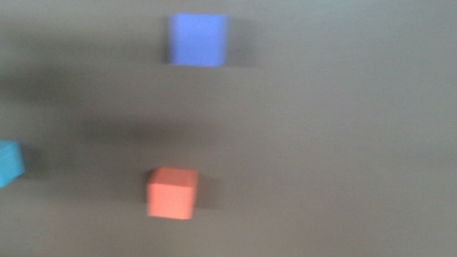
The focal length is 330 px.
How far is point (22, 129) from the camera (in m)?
0.553
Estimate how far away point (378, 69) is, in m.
0.446
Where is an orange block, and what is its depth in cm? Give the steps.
Location: (171, 187)
Opposite edges: (168, 218), (173, 168)
Size in the image = √((173 − 168)² + (218 − 168)²) = 50 px
Real size ≈ 8.4 cm
Distance from the camera = focal length × real size ÷ size in the image = 330 × 8.4 ÷ 50 = 55.4 cm
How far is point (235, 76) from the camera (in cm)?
47.2
